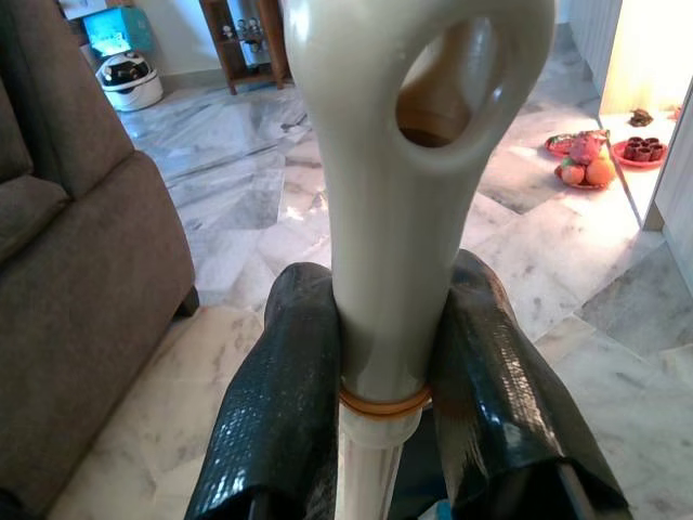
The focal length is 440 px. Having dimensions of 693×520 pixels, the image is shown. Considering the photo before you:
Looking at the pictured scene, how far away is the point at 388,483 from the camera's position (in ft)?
0.455

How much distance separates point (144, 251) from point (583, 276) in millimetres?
961

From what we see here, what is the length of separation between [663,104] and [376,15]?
174.1cm

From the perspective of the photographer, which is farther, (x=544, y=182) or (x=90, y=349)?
(x=544, y=182)

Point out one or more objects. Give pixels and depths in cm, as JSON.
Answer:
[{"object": "cream broom handle", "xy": [406, 206], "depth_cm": 6.3}]

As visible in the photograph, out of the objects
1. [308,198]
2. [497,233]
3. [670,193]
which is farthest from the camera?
[308,198]

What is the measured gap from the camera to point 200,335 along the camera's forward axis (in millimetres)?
1106

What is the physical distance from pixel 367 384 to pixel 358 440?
0.027 m

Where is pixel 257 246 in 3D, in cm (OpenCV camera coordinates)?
(-28.4, -3.7, 134.0)

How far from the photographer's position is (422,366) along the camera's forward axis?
0.088 m

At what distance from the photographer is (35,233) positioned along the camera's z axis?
0.747m

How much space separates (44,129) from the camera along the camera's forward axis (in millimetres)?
774

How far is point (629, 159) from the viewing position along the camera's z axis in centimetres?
125.2

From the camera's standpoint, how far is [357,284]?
0.238 feet

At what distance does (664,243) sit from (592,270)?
0.187 m

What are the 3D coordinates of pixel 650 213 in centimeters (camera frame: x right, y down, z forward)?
(71.4, -10.7, 105.7)

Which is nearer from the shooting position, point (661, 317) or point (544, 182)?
point (661, 317)

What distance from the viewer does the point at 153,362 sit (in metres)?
1.063
